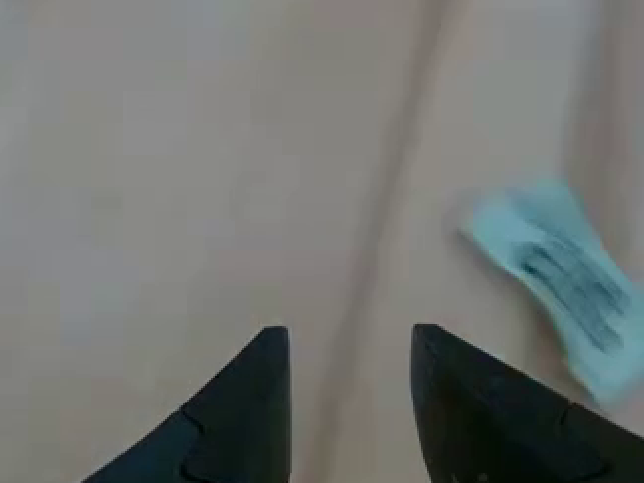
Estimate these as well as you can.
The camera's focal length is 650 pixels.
- How far away from the viewer does the sachet at (569, 289) sit?
A: 31.5cm B: 17.2cm
- B
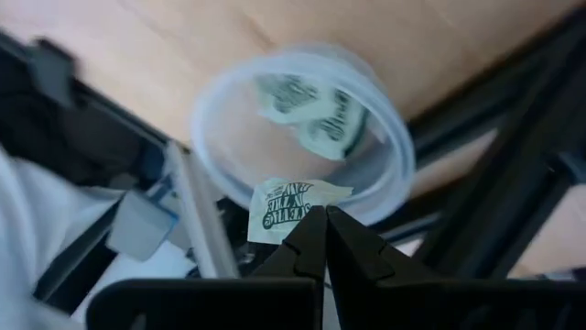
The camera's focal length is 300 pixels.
- How far away from the viewer does point (418, 118) sit?
A: 17.2cm B: 37.2cm C: 7.9cm
- A
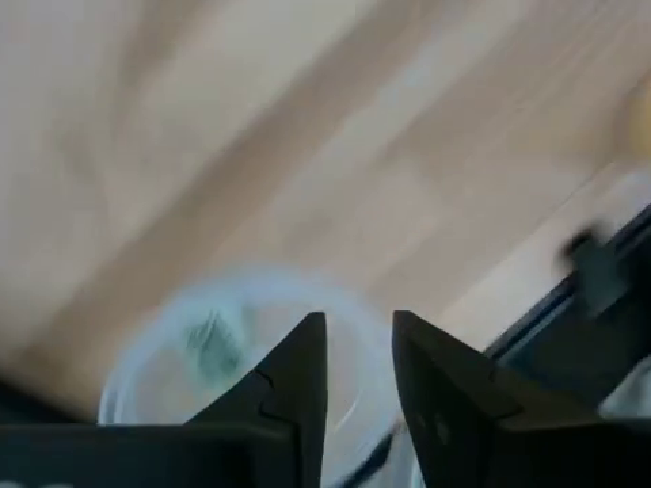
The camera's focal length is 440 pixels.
- How far away from the viewer does point (446, 220) sit?
A: 20.8cm B: 29.9cm C: 43.2cm D: 14.4cm
- A
